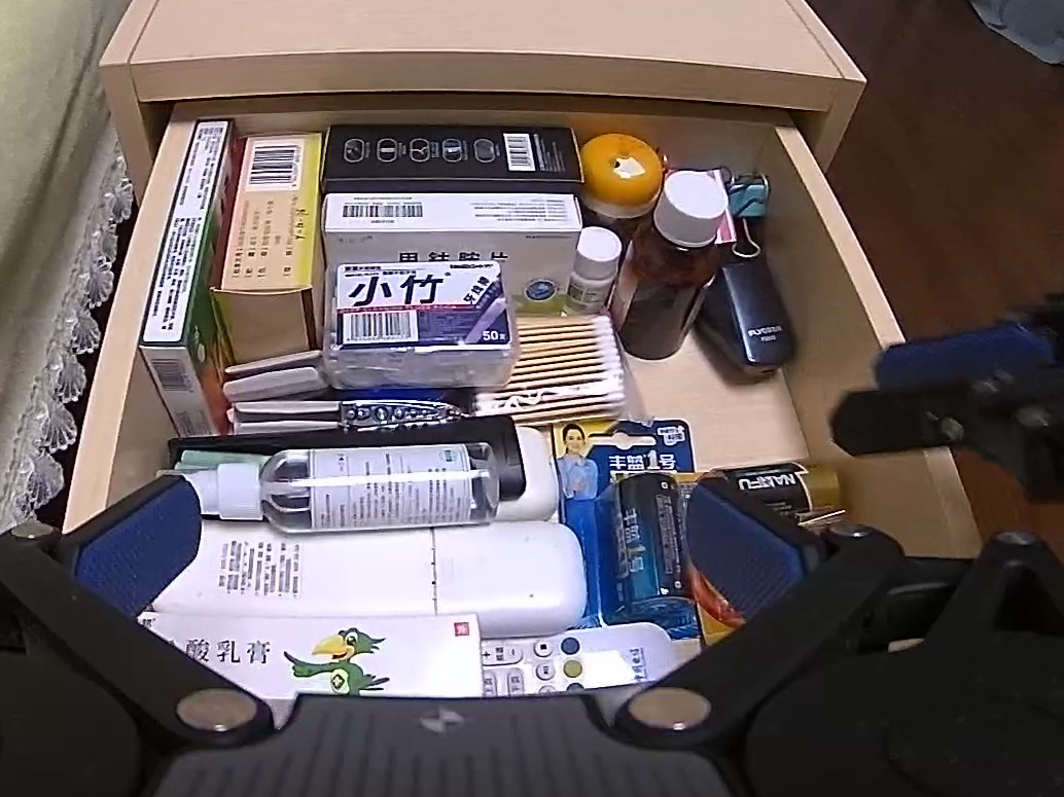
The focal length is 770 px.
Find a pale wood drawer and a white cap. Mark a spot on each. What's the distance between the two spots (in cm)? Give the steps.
Pale wood drawer: at (830, 290), depth: about 35.1 cm
White cap: at (693, 202), depth: about 33.8 cm
Offset in the image plane: about 8.8 cm
Depth offset = 35.1 - 33.8 = 1.3 cm
Total distance = sqrt(offset in the image plane^2 + depth offset^2) = sqrt(8.8^2 + 1.3^2) = 8.9 cm
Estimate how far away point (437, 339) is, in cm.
34.0
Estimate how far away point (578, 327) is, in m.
0.386
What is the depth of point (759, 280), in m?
0.405
